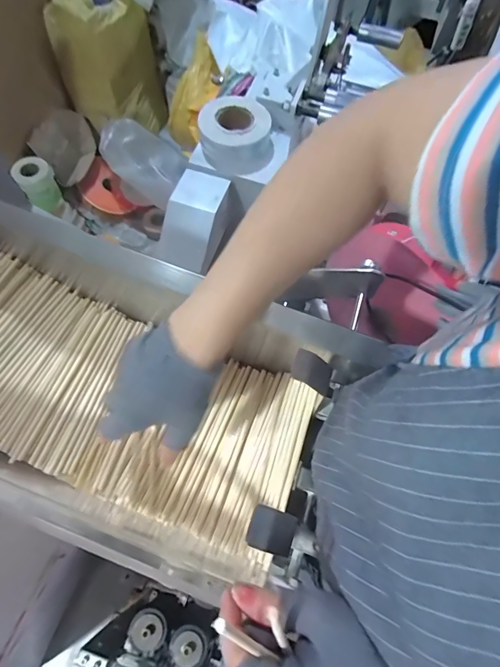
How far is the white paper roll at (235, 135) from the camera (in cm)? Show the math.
Edge pixels: (235, 96), (235, 175)
Real size ≈ 18.6 cm
Apparent size = 175 - 96 = 79 px
Focal length ≈ 370 px
Distance = focal length * real size / apparent size = 370 * 18.6 / 79 = 87.1 cm
